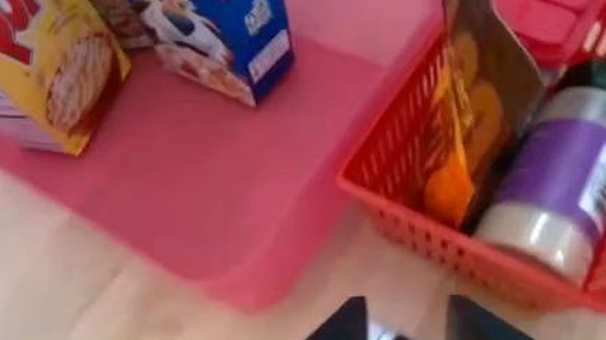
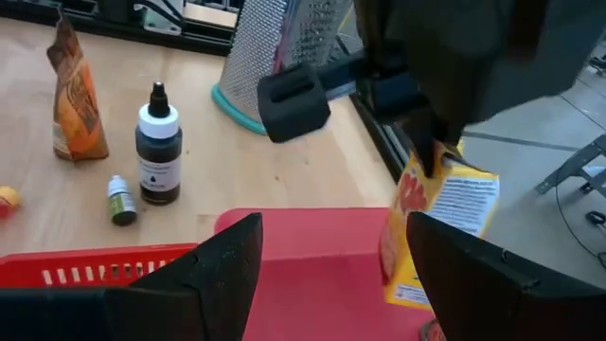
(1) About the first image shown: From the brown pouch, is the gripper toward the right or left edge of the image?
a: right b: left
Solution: b: left
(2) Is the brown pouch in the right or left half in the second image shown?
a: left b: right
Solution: a: left
